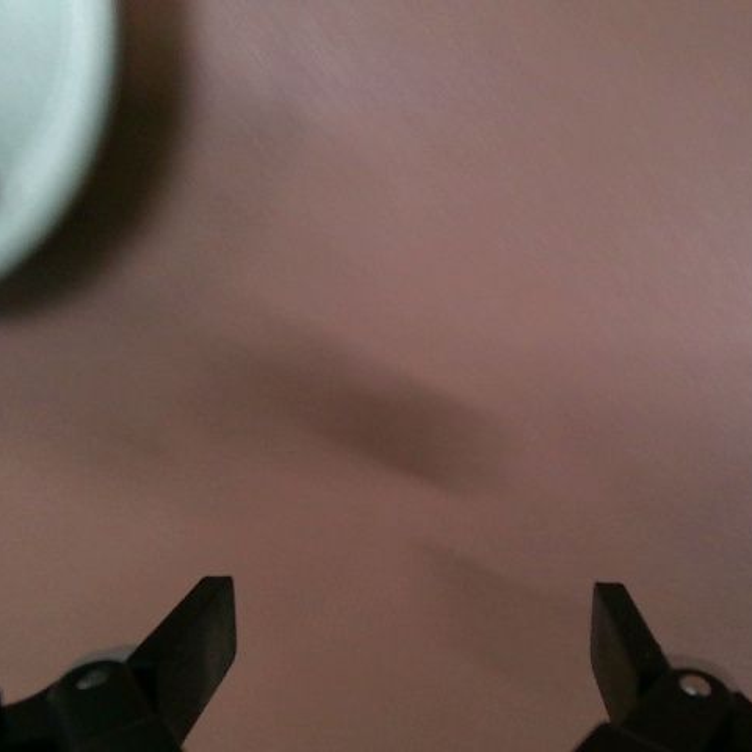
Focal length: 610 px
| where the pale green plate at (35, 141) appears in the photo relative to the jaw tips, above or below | above |
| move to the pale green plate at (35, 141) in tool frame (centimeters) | 13 left, 14 up, 5 forward |
